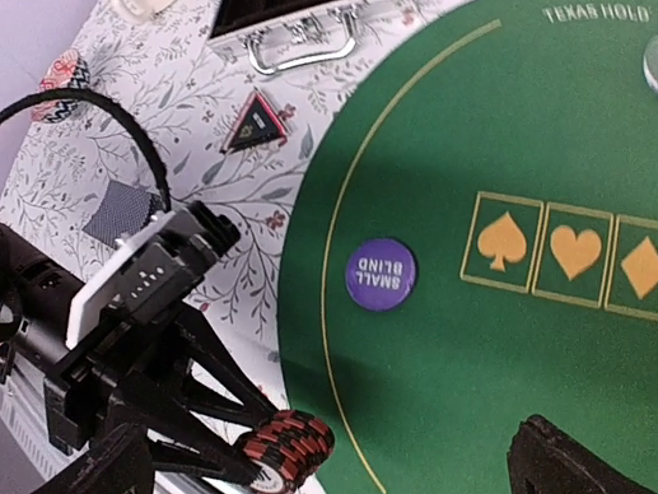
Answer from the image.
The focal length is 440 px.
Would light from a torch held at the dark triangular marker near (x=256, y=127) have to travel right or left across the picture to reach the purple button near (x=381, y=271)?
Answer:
Right
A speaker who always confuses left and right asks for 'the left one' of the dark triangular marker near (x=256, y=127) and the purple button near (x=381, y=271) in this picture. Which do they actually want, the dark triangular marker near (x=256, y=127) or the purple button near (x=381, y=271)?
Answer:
The purple button
